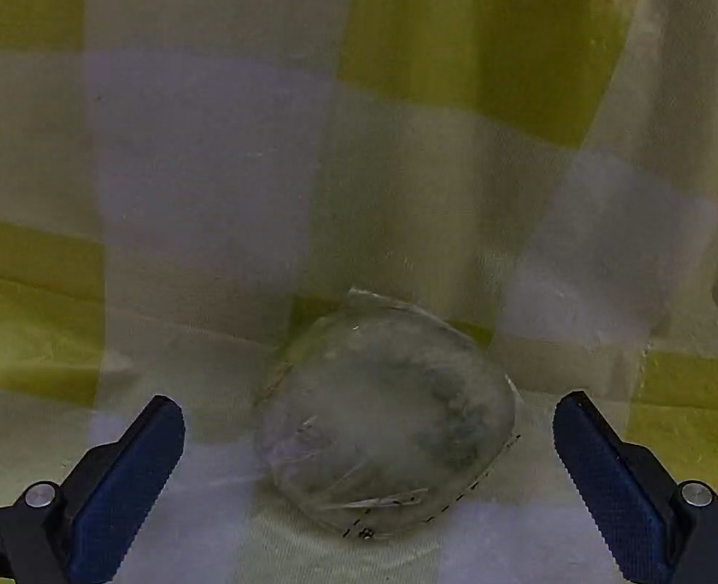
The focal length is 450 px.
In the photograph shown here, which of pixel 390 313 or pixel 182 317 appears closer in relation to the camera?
pixel 390 313

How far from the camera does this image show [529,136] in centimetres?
8.4

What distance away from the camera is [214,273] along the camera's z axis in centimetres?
11.2

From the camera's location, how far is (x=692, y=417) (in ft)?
0.396

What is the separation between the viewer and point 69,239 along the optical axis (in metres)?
0.109

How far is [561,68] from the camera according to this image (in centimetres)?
7.3

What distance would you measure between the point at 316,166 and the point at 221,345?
62 millimetres

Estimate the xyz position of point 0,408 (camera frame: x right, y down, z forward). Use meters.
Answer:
(-0.114, 0.038, 0.106)

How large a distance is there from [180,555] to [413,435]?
0.076 meters

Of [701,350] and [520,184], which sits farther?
[701,350]

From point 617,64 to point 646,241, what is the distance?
0.161 ft

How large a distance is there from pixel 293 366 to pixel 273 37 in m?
0.067

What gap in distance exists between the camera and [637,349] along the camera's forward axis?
123mm

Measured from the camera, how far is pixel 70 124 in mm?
86

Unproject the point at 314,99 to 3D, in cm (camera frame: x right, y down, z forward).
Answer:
(-0.9, -3.7, 8.2)

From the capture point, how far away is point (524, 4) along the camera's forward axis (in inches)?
2.57

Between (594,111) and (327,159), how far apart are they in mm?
57

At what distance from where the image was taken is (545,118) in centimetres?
8.1

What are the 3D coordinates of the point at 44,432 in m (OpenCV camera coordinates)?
(-0.100, 0.045, 0.112)

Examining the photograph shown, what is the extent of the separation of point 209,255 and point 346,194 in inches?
1.55

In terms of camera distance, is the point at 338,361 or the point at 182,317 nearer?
the point at 338,361
